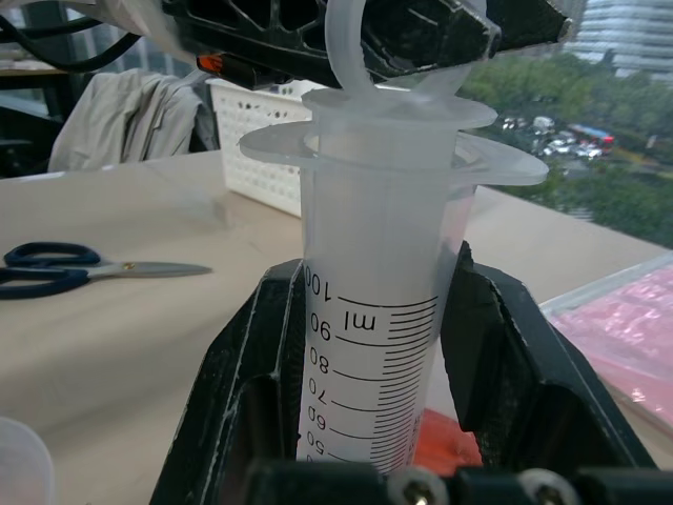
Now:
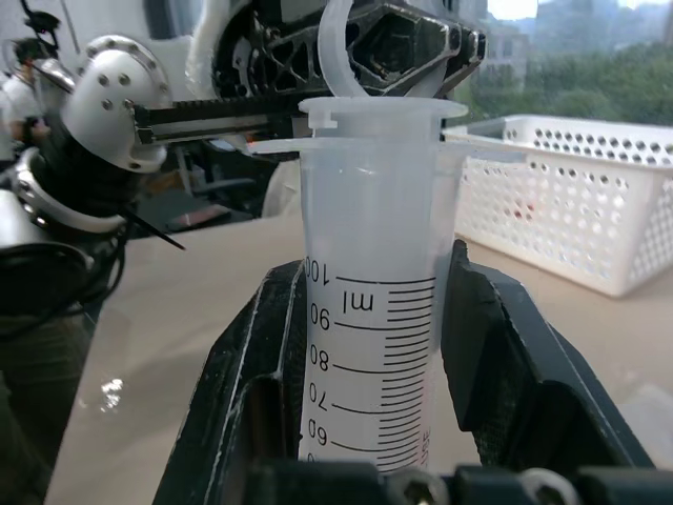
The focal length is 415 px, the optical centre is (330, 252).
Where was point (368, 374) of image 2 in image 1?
moved
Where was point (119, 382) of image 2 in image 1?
out of view
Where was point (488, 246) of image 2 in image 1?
[253, 204]
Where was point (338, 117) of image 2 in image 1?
moved
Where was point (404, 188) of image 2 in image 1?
moved
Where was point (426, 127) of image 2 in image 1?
moved
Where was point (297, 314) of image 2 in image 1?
on the gripper
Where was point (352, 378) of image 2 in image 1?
moved
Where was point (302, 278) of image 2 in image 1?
on the gripper
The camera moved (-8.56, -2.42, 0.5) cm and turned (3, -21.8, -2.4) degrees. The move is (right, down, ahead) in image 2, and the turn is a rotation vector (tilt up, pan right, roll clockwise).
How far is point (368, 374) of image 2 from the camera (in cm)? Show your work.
Same point in image 1: it moved, so can't triangulate
Depth ≈ 8.7 cm
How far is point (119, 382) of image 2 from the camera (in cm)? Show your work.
Same point in image 1: out of view, so can't triangulate
Depth ≈ 33.3 cm
